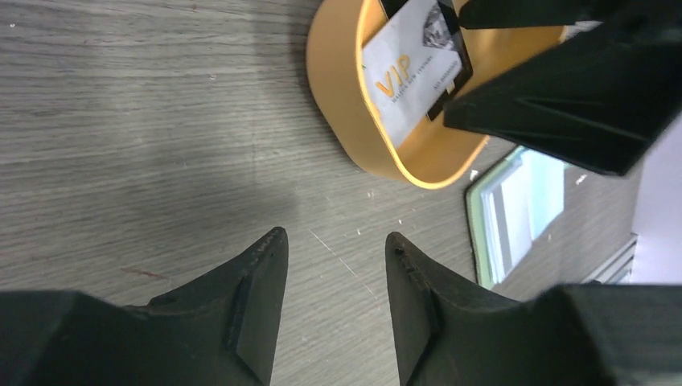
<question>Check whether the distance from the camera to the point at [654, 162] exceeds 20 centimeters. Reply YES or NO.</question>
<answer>YES.</answer>
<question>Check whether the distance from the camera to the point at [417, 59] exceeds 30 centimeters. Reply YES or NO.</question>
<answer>NO.</answer>
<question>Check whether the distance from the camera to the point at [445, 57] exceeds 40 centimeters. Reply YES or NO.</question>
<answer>NO.</answer>
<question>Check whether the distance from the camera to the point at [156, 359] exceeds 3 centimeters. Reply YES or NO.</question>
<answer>YES.</answer>
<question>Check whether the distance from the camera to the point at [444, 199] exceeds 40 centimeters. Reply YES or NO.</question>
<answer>NO.</answer>
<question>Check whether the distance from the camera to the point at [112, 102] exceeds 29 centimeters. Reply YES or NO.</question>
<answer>NO.</answer>
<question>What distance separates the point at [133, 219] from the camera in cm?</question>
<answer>13 centimeters.</answer>
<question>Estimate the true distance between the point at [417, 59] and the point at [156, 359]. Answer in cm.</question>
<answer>19 centimeters.</answer>
